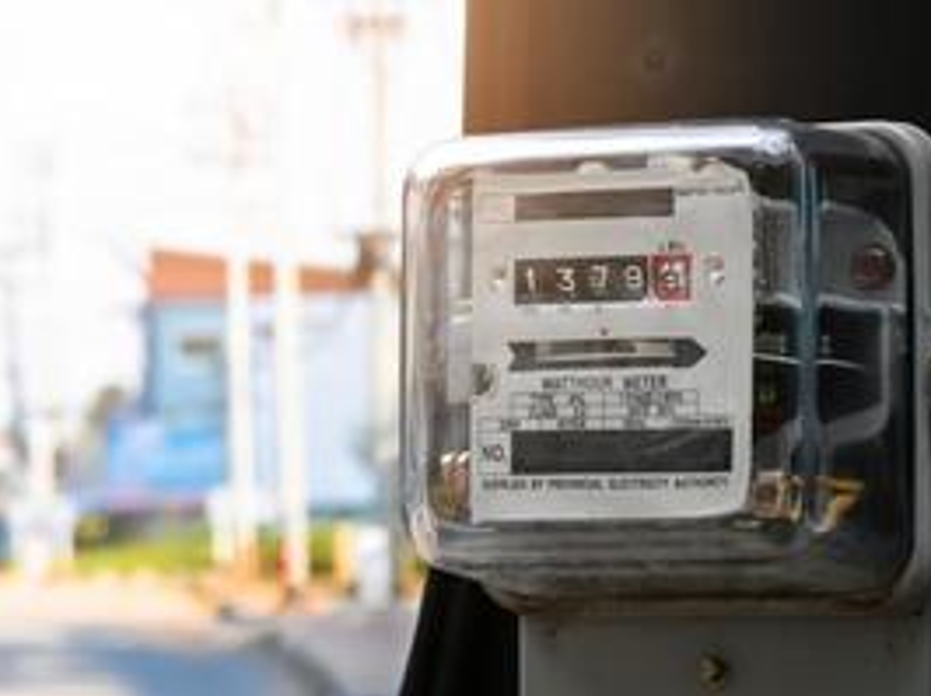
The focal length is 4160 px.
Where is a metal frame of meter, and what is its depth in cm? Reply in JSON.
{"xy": [610, 344], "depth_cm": 115.3}
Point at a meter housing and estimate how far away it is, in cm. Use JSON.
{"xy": [684, 368], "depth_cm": 114.9}
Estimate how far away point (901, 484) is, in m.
1.15
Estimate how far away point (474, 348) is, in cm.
115.8
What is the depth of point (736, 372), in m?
1.15
